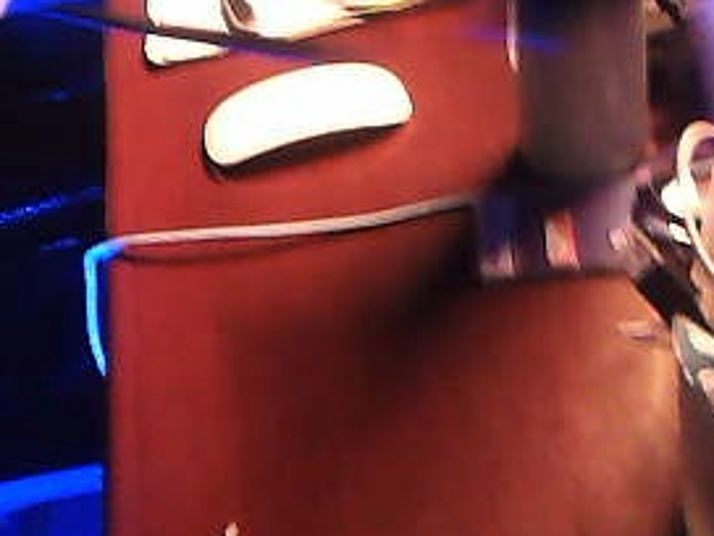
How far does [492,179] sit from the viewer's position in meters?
0.598

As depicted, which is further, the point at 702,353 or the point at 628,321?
the point at 628,321

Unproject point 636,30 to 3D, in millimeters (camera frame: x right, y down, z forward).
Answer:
(128, -109, 541)

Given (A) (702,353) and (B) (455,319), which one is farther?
(B) (455,319)

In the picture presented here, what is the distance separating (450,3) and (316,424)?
0.342 meters

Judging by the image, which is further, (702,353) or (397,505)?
(397,505)

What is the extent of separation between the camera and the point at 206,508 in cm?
47.5

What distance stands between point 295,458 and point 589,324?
0.138 meters

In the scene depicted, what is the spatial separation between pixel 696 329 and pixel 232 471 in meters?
0.204

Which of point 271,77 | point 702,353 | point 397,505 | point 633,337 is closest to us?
point 702,353

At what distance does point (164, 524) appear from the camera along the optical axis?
47.3 centimetres

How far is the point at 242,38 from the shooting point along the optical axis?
74.4 cm

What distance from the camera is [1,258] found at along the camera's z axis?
114.4cm

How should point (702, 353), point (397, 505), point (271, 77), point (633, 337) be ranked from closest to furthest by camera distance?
point (702, 353) → point (397, 505) → point (633, 337) → point (271, 77)

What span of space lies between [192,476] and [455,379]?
11.5 centimetres

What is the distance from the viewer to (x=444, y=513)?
45.2 centimetres

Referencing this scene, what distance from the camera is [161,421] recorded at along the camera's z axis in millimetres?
516

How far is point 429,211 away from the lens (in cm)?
58.9

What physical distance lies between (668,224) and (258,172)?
22.1cm

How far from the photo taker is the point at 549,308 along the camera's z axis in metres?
0.523

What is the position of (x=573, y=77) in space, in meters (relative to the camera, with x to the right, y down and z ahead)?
(0.100, -0.088, 0.547)

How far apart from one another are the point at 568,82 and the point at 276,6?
273 mm

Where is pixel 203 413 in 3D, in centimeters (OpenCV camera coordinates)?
(-6.5, 6.2, 51.4)
